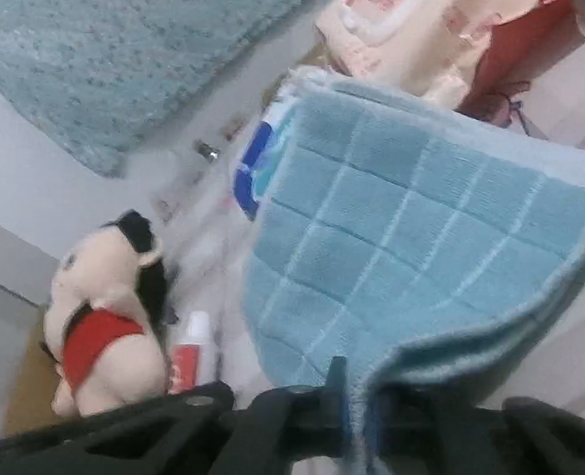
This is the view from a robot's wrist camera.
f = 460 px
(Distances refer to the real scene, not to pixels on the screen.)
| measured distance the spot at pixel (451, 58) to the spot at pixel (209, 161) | 1.61 meters |
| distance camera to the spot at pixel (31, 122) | 1.62 meters |
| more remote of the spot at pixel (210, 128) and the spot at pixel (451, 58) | the spot at pixel (210, 128) |
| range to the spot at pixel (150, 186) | 1.84 meters |
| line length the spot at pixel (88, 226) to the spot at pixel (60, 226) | 0.12 meters |
